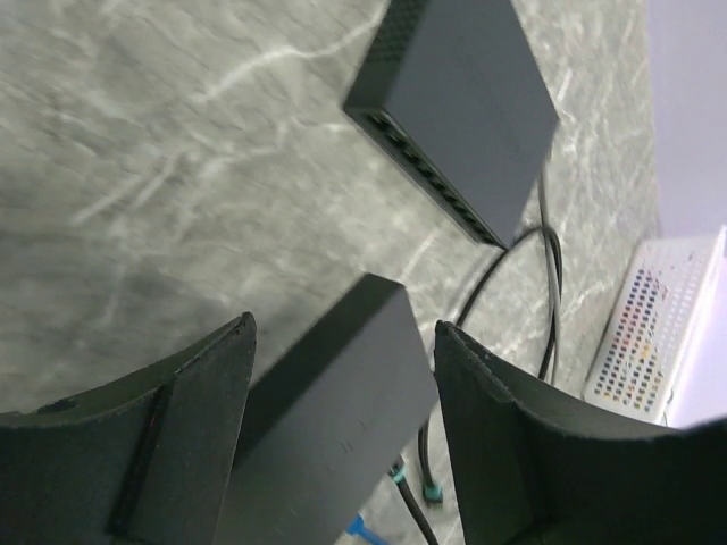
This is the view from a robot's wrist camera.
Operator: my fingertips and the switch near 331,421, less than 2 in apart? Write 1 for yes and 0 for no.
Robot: 0
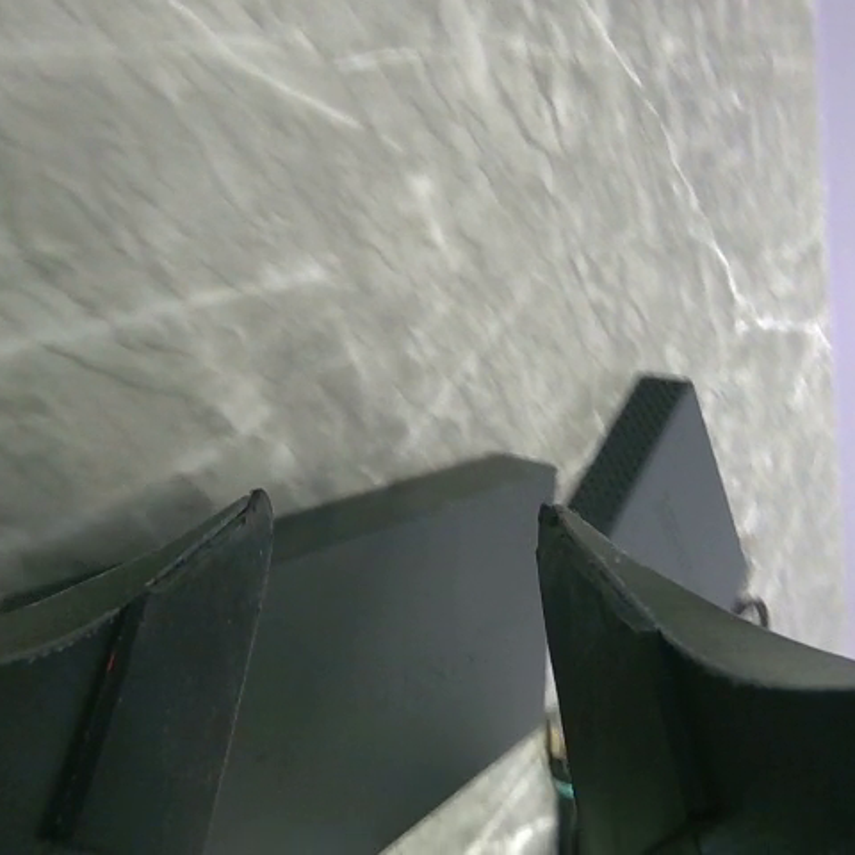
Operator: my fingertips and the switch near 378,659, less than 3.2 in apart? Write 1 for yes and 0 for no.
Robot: 1
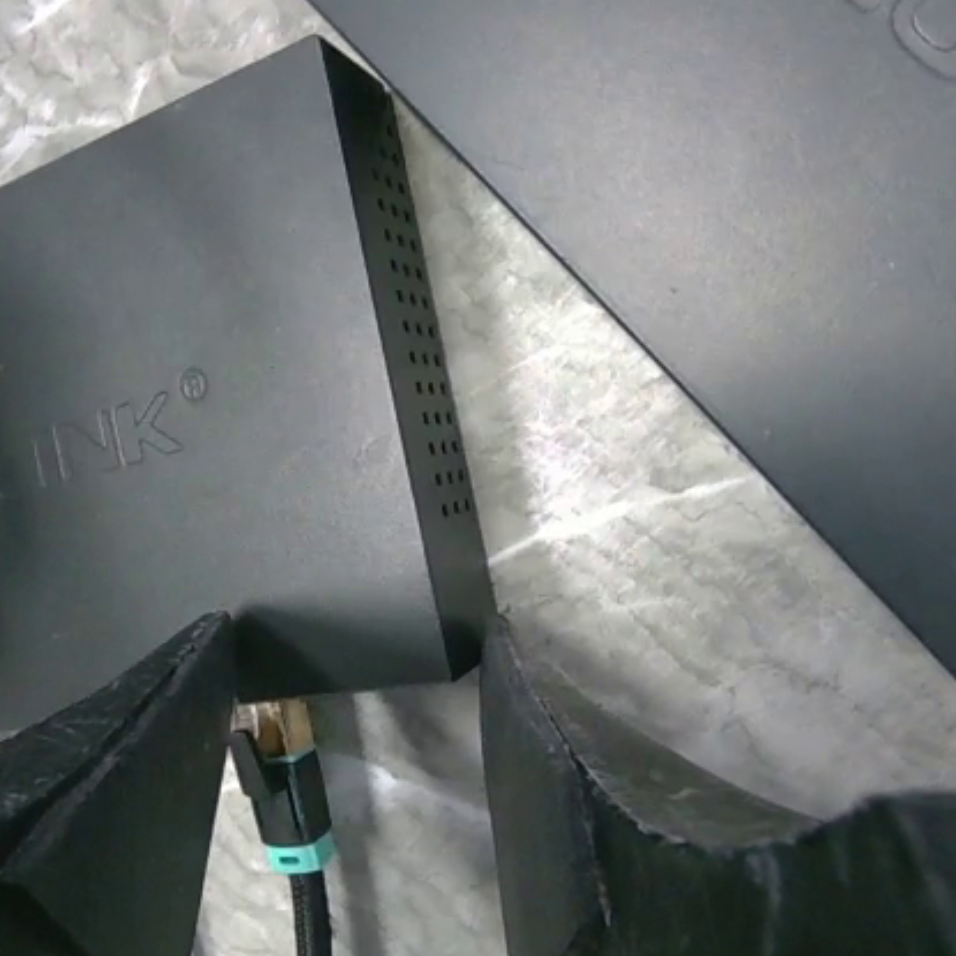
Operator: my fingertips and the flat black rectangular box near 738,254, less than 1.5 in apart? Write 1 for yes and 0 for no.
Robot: 0
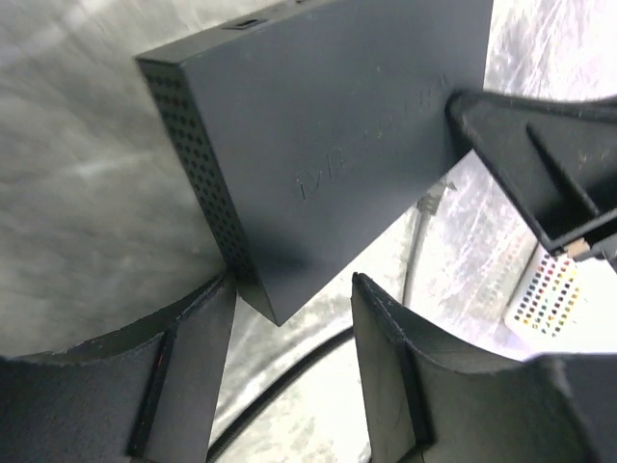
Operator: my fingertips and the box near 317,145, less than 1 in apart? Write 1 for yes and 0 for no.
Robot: 0
